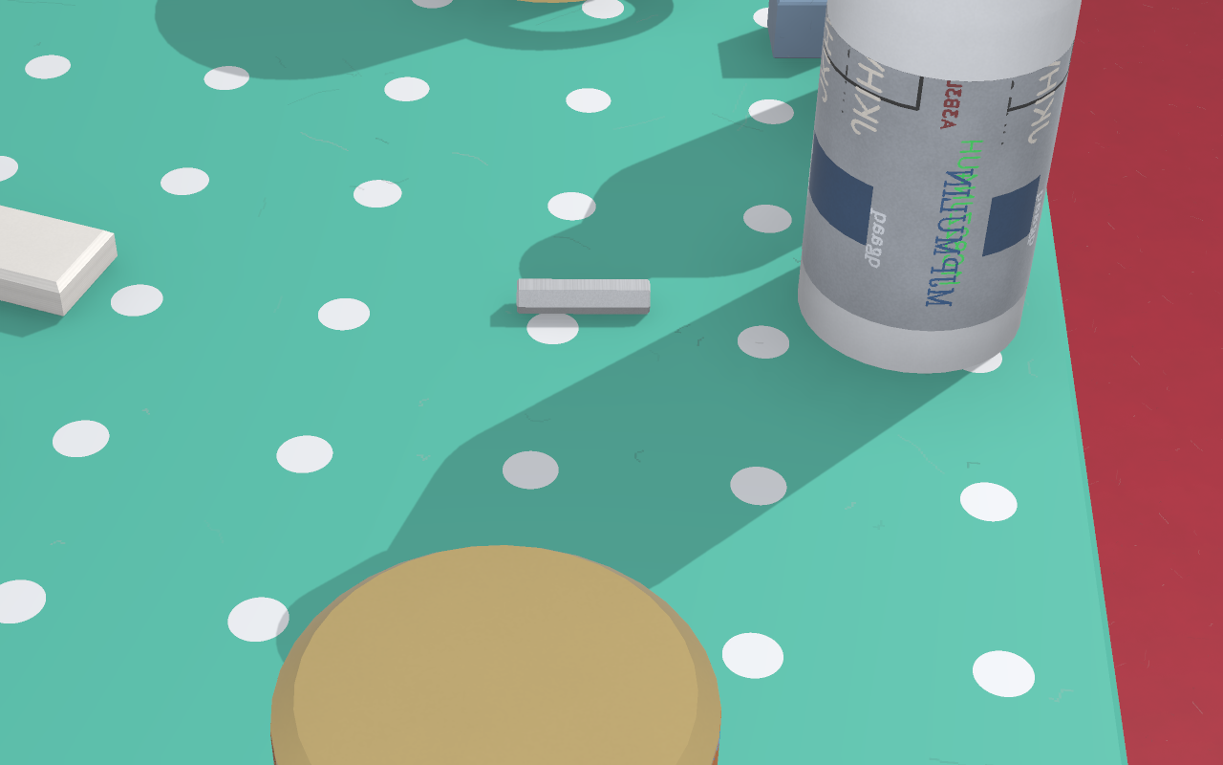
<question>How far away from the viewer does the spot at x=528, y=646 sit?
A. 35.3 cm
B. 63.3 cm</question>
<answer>A</answer>
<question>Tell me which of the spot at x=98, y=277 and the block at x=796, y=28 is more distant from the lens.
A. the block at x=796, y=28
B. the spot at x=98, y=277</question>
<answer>A</answer>
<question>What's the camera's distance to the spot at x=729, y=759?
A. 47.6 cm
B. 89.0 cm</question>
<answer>A</answer>
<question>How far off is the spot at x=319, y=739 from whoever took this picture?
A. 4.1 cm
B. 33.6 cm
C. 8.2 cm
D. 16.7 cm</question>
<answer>B</answer>
